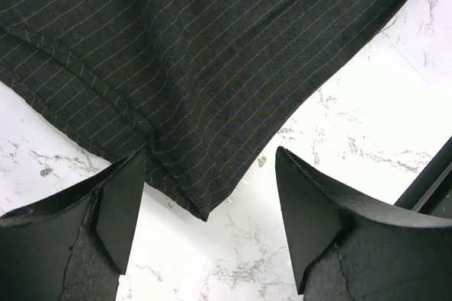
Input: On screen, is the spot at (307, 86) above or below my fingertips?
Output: above
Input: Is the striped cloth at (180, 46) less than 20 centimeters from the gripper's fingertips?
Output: yes
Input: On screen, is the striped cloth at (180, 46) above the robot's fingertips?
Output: yes
